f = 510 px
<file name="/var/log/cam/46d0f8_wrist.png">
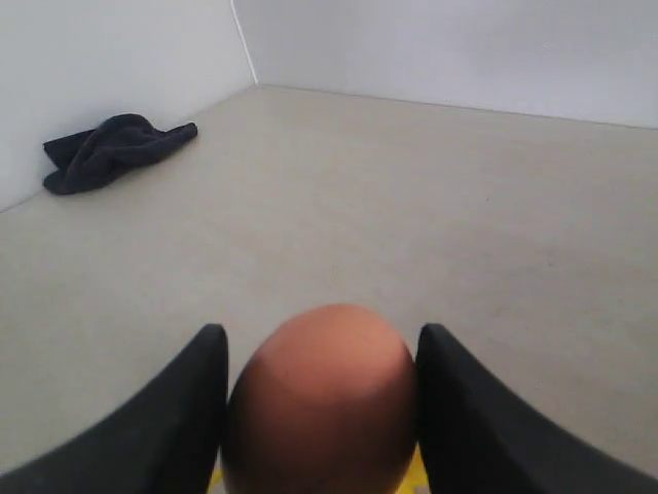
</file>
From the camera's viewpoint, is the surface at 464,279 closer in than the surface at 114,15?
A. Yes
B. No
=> A. Yes
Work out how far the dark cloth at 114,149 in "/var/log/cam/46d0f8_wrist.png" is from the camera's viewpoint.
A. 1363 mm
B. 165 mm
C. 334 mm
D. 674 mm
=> D. 674 mm
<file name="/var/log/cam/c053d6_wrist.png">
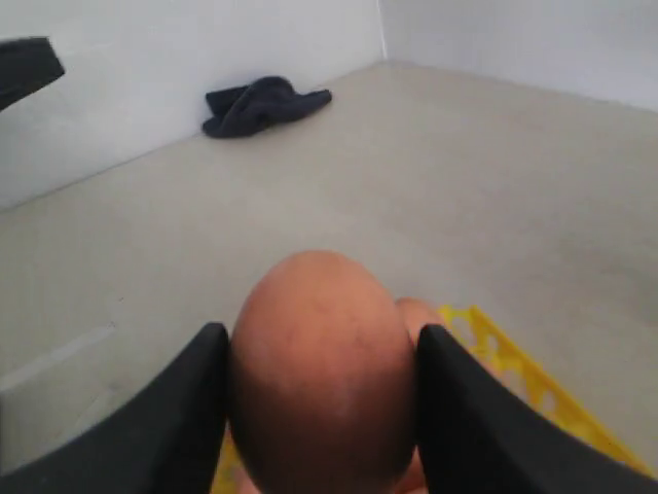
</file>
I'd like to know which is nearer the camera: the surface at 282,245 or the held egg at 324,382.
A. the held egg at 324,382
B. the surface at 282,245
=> A. the held egg at 324,382
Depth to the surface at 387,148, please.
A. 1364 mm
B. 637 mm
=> B. 637 mm
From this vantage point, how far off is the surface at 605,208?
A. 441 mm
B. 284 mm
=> A. 441 mm
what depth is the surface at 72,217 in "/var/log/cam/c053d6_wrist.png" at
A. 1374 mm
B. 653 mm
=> B. 653 mm
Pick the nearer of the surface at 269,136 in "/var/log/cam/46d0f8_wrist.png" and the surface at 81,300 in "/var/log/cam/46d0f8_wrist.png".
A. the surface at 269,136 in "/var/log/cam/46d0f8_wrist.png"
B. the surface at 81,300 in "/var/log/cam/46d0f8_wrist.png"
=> B. the surface at 81,300 in "/var/log/cam/46d0f8_wrist.png"
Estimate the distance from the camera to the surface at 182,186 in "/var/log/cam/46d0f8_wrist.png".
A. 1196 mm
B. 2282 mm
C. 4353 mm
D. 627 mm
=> D. 627 mm
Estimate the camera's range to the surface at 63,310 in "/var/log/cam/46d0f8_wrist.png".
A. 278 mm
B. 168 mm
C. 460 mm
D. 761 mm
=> C. 460 mm
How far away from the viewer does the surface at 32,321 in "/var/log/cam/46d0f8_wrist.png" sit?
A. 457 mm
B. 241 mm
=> A. 457 mm
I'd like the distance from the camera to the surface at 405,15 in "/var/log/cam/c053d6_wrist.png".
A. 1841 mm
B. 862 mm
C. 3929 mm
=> B. 862 mm
